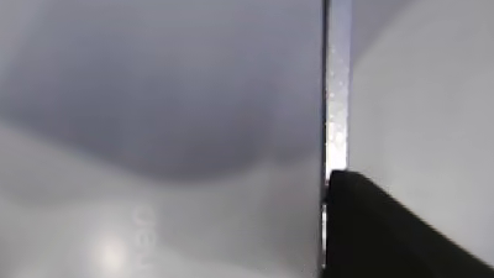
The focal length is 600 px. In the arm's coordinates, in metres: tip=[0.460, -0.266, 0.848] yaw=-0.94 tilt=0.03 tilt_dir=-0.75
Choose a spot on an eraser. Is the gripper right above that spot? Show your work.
Eraser: at (132, 120)
Spot straight below the gripper: (152, 210)
Offset right in the image: about -0.003 m
Offset up in the image: about 0.026 m
Image right, in the arm's axes = (cos(yaw), sin(yaw)) = (cos(-0.94), sin(-0.94)) = (0.590, -0.808)
Image up, in the arm's axes = (-sin(yaw), cos(yaw)) = (0.808, 0.590)
Move = offset right * image right + offset up * image up = -0.003 * (0.590, -0.808) + 0.026 * (0.808, 0.590) = (0.019, 0.018) m
New position = tip + move = (0.460, -0.266) + (0.019, 0.018) = (0.479, -0.248) m
Distance to move = sqrt(0.019^2 + 0.018^2) = 0.026 m
Lined up (within 0.02 m)? 0.026 >= 0.02, so no
